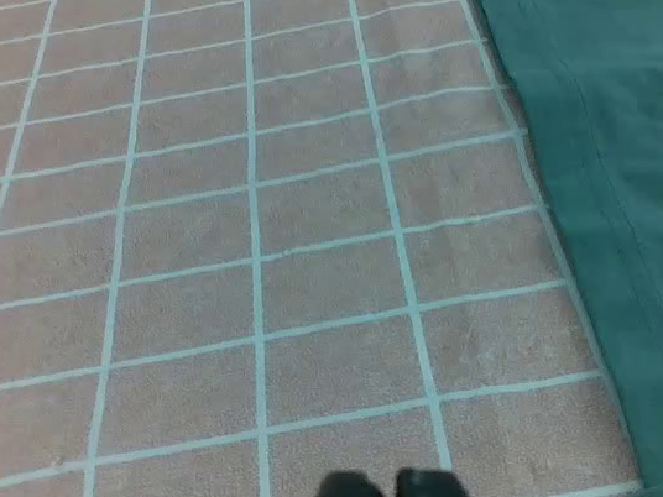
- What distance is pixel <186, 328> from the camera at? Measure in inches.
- The camera sees pixel <186, 328> at a depth of 13.7 in.
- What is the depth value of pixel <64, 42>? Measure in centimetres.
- From the viewpoint of this photo, pixel <64, 42> is 52.4 cm away.
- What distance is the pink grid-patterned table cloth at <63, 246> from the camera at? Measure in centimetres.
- The estimated depth of the pink grid-patterned table cloth at <63, 246> from the camera is 39.4 cm.
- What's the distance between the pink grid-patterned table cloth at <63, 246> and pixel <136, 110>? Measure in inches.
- Straight-line distance, the pink grid-patterned table cloth at <63, 246> to pixel <136, 110>: 3.5 in.
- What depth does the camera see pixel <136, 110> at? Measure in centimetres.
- The depth of pixel <136, 110> is 46.1 cm.
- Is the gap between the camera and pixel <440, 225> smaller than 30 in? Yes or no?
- yes
